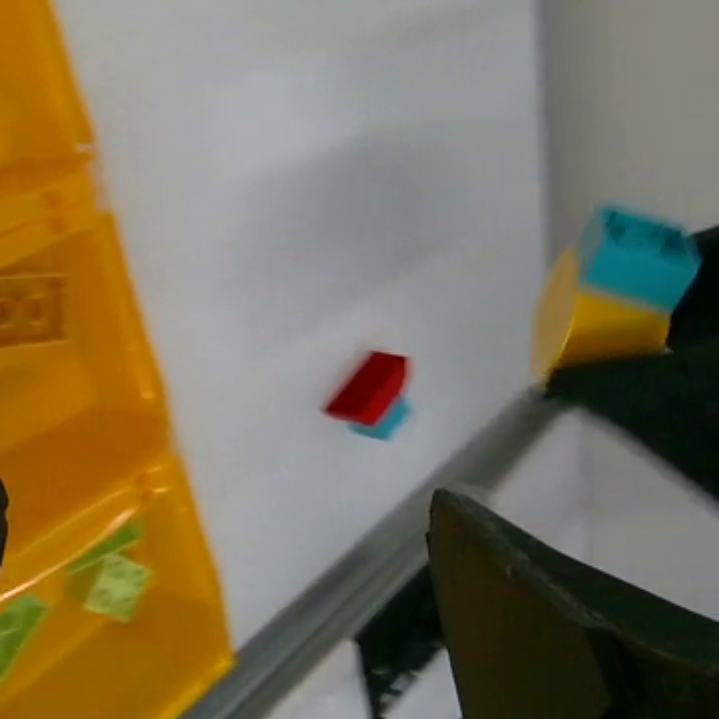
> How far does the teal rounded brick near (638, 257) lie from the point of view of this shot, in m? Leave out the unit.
0.256
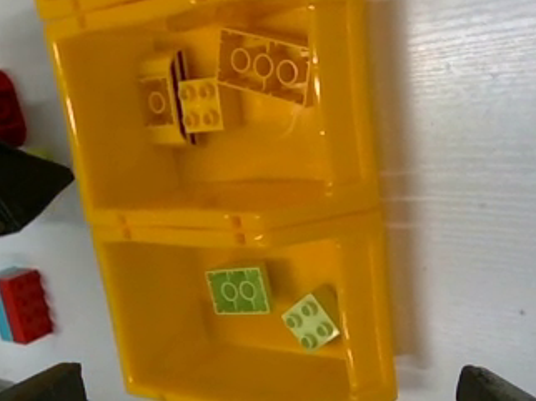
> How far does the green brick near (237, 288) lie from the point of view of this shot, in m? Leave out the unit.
0.436
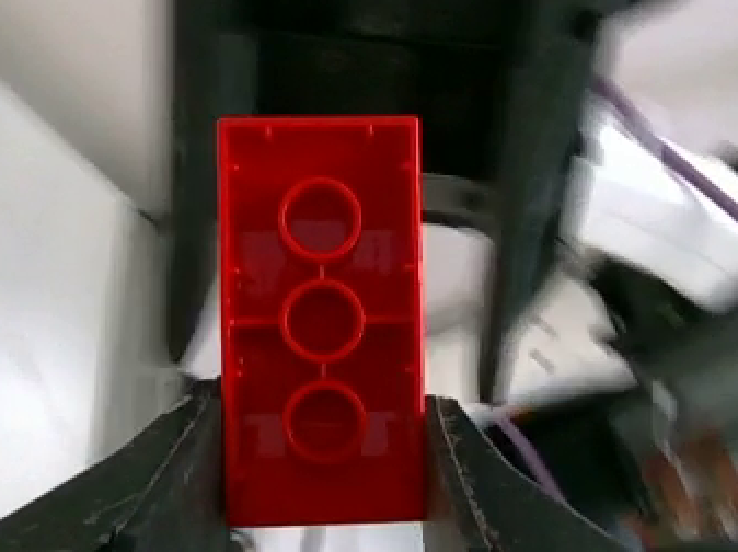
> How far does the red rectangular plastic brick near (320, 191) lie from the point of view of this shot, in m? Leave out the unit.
0.134
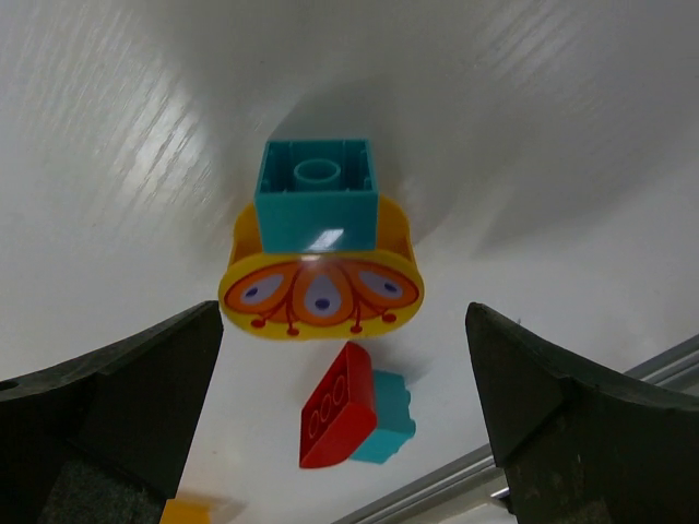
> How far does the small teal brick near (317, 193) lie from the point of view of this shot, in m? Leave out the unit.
0.109
